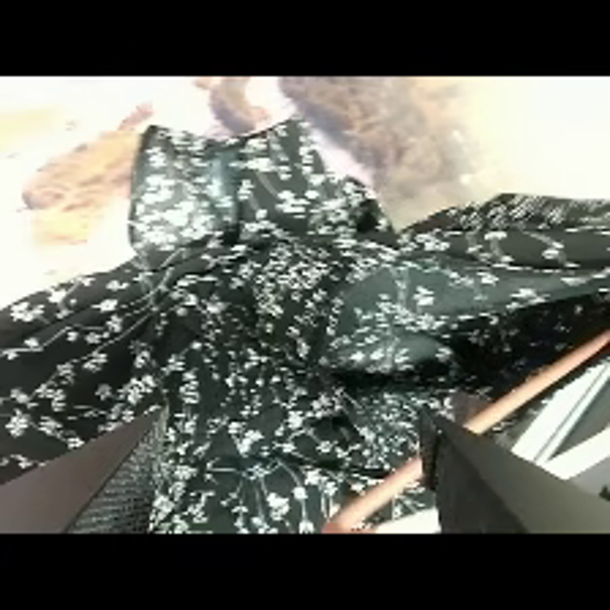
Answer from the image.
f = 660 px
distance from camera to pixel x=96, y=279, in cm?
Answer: 36.9
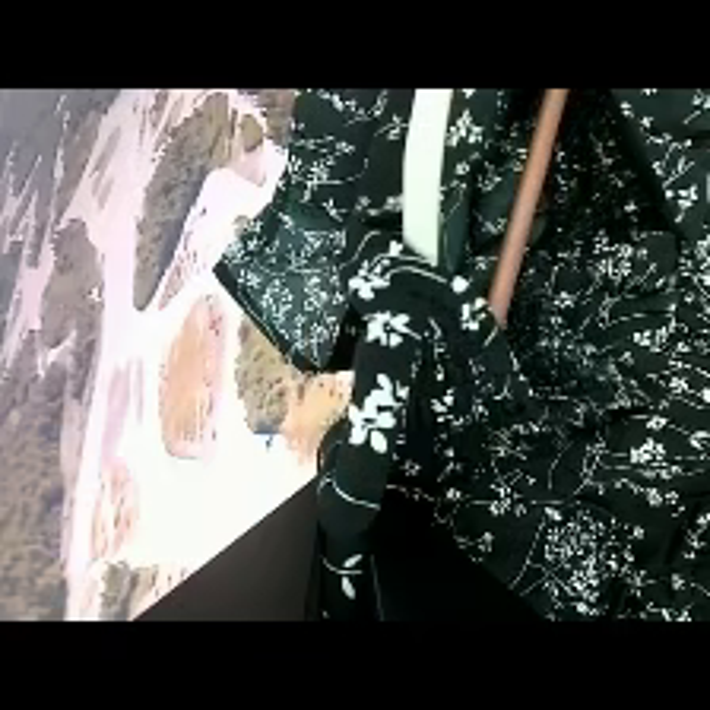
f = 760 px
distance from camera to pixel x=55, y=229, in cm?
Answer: 47.2
